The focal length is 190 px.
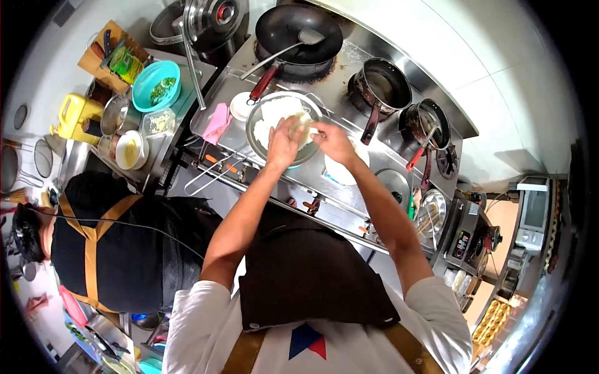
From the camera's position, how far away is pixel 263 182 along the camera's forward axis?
0.409 meters

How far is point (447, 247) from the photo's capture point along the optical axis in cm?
78.3

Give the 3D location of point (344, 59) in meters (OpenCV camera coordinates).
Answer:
(0.234, -0.569, 0.679)

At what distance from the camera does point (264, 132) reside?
1.989ft

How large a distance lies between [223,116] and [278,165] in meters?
0.369

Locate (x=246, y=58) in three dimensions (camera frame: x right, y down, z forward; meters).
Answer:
(-0.179, -0.517, 0.617)

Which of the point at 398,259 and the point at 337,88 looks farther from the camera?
the point at 337,88

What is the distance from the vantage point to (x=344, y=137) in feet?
1.377

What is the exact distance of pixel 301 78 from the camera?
643mm

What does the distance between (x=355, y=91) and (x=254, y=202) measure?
577 mm

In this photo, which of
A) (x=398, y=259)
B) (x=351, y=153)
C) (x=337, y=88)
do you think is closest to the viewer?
(x=398, y=259)

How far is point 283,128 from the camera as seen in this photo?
1.457ft

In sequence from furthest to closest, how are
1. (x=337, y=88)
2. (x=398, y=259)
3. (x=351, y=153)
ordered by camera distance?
(x=337, y=88)
(x=351, y=153)
(x=398, y=259)

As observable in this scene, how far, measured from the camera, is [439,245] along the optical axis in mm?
793

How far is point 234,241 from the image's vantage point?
360 millimetres

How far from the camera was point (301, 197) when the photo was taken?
4.592 ft

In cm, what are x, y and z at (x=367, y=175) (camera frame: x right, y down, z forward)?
(16.3, -2.8, 39.0)

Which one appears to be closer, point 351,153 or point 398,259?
point 398,259

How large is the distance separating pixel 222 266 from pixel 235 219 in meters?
0.101

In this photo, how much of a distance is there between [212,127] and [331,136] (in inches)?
18.02

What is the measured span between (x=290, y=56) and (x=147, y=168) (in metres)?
0.740

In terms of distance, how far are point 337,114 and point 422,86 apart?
561 mm

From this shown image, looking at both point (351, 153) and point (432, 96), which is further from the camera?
point (432, 96)
